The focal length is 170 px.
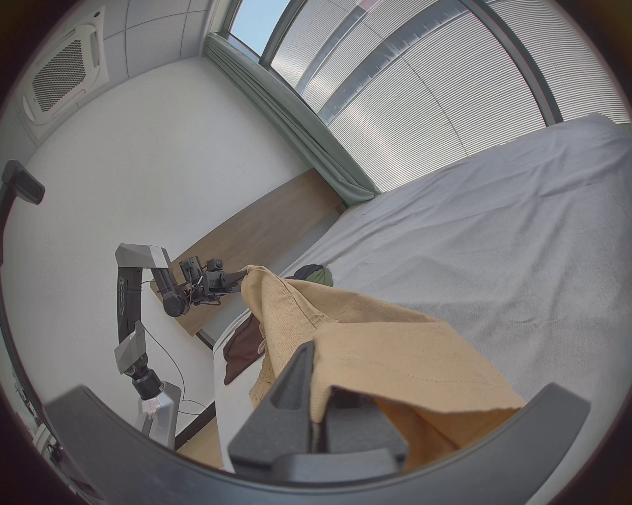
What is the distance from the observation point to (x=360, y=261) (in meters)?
0.552

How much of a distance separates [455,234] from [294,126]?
1361 millimetres

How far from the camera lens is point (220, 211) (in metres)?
1.009

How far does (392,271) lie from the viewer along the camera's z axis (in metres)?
0.399

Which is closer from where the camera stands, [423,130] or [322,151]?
[423,130]

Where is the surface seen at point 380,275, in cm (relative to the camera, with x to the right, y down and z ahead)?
(16.7, 5.8, 41.7)

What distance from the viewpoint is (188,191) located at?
3.005ft

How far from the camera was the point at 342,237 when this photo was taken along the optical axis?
86.6 cm

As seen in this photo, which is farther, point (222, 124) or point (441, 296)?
point (222, 124)

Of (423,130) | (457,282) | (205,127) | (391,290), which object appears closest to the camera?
(457,282)

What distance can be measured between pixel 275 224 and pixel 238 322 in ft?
2.164

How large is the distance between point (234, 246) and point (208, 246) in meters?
0.153

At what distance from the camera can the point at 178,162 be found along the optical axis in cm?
89.4

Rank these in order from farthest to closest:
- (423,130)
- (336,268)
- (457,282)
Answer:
(423,130) → (336,268) → (457,282)

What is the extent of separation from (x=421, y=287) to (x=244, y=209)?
42.13 inches

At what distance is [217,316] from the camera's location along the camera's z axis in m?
0.869

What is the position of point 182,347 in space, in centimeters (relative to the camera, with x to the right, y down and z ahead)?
(-73.8, 52.9, 71.9)

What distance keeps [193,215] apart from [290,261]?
70.5 centimetres

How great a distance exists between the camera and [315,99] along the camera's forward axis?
1066 mm

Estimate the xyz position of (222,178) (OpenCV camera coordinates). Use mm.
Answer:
(-649, -518, 1042)

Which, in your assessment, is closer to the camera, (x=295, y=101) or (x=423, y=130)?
(x=423, y=130)

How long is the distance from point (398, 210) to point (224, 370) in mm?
952

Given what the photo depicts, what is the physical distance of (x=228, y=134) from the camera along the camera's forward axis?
109.6 cm
